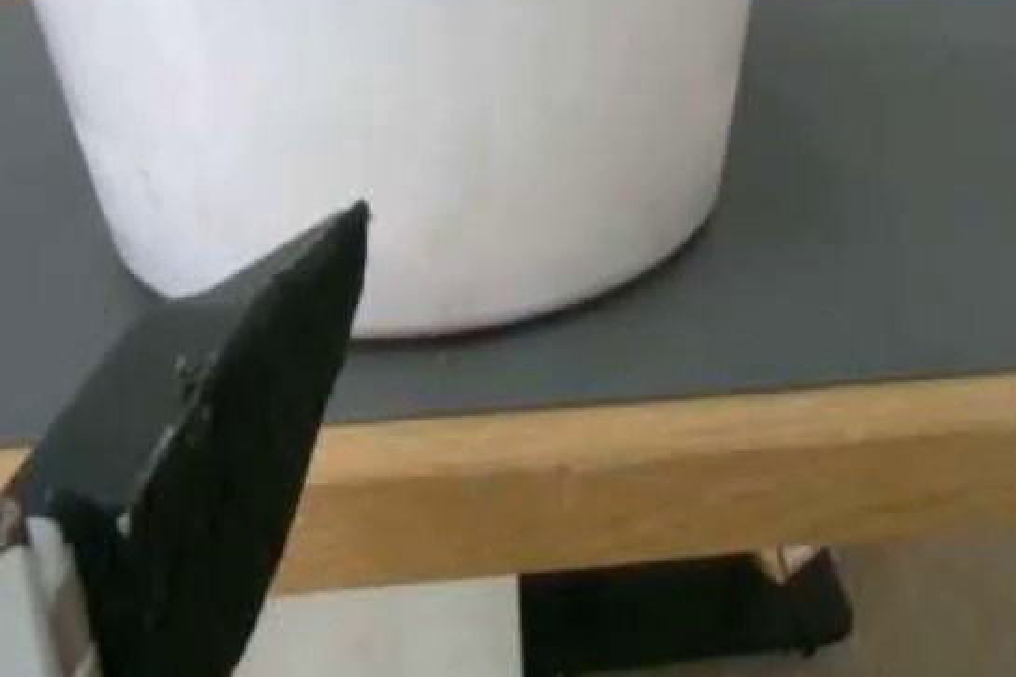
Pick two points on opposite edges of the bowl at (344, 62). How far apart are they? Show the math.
Real size ≈ 18.5 cm
Edge pixels: (53, 62), (741, 62)
Apparent size = 741 - 53 = 688 px
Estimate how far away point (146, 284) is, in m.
0.26
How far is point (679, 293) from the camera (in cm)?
26.5
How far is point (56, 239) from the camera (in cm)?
28.5
